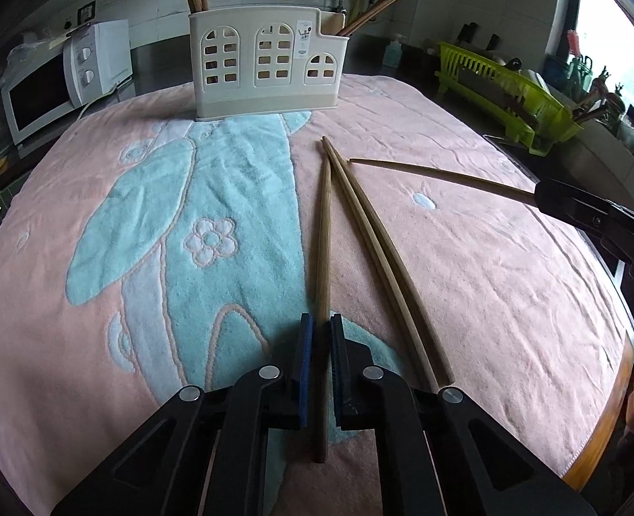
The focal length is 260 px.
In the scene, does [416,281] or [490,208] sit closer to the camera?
[416,281]

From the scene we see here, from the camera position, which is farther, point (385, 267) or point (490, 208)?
point (490, 208)

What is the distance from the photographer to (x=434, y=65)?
0.71m

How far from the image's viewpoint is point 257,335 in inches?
4.92

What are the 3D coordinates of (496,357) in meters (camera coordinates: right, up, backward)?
(0.112, -0.063, -0.125)

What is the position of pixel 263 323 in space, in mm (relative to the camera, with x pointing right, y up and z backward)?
(-28, -34, -129)

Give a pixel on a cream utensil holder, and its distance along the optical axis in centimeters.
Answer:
[265, 64], 23.6 centimeters

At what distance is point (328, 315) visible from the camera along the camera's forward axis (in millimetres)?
133

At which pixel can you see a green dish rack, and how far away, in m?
[508,90], 0.421 m

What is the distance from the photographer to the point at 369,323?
0.14m

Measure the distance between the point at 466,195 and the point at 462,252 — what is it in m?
0.09

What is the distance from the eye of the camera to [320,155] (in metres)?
0.23

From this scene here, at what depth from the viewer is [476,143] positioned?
326mm

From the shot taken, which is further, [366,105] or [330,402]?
[366,105]

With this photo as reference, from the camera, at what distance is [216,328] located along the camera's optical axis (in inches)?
4.88

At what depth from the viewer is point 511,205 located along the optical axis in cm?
23.2

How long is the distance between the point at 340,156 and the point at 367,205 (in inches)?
2.69

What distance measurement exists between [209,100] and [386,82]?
1.388 feet

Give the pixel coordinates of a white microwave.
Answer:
(64, 86)

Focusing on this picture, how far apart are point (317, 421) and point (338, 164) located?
19.2 centimetres

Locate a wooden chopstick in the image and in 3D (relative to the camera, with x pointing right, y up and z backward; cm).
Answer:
(323, 237), at (0.4, 1.3, -16.4)
